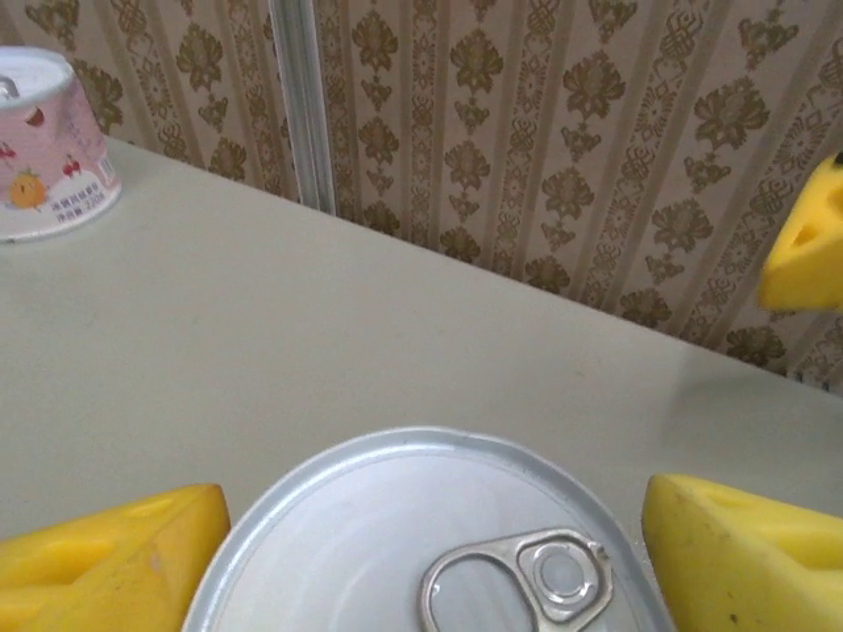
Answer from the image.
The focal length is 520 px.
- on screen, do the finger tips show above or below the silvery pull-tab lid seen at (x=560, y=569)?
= above
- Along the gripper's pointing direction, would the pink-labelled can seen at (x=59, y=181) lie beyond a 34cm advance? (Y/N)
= N
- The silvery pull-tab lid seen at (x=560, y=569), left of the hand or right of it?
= right
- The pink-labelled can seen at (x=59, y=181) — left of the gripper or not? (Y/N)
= Y
